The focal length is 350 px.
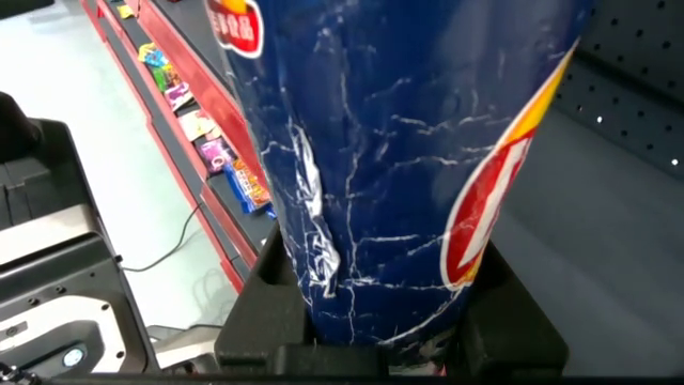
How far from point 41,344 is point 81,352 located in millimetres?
33

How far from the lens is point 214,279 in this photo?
1052 mm

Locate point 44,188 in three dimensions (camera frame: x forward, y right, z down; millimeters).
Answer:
(436, -368, -1)

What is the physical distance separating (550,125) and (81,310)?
46.8cm

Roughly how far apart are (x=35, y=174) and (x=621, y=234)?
0.62m

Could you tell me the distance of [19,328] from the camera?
314 mm

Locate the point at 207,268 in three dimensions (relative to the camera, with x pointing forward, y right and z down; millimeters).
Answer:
(1072, -403, 241)

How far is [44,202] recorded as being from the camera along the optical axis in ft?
1.39

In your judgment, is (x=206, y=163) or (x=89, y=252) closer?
(x=89, y=252)

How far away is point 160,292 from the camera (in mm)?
1044

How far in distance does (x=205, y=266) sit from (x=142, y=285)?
0.644ft

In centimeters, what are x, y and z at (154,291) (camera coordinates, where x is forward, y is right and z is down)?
(104.8, -55.4, 30.4)

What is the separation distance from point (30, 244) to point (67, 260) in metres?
0.04

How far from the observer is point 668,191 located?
269 mm

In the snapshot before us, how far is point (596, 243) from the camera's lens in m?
0.24

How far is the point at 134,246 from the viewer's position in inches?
44.27

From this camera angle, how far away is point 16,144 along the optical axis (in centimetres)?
44.4

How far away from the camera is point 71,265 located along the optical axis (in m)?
0.39

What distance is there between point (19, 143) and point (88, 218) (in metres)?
0.15
